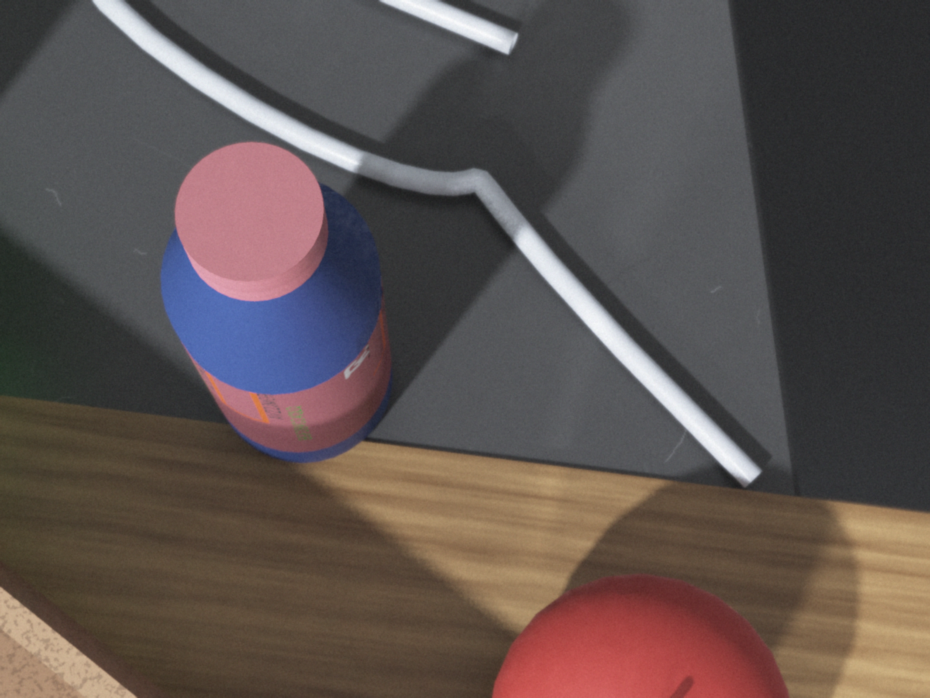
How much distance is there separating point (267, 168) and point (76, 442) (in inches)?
5.95

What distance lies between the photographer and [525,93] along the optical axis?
0.469 m

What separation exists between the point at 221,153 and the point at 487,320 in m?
0.147

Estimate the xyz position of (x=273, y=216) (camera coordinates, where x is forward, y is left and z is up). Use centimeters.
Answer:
(31.4, 3.9, 2.7)

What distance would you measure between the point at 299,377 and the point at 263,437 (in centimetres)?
6.4

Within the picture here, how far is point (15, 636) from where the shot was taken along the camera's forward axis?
347 mm

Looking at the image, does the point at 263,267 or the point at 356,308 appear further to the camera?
the point at 356,308

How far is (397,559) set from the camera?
0.428 meters

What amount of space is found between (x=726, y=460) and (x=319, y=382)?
0.428 feet

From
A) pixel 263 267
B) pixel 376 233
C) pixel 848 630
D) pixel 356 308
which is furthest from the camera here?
pixel 376 233

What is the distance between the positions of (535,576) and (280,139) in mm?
150

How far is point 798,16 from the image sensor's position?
1193 mm

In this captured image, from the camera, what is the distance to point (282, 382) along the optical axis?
0.349 meters

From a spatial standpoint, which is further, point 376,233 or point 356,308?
point 376,233

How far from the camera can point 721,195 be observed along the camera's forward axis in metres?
0.461

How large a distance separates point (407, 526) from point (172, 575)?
0.066 metres

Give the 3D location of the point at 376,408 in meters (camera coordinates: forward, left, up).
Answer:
(0.422, 0.024, -0.016)

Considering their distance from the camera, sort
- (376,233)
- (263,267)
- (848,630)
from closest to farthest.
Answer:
(263,267)
(848,630)
(376,233)

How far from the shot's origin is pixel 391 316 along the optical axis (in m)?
0.449

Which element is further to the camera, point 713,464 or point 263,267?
point 713,464

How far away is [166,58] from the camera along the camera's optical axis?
0.461 metres

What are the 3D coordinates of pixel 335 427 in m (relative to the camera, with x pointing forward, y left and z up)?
(0.404, 0.034, -0.020)

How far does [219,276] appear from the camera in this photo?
0.310 meters
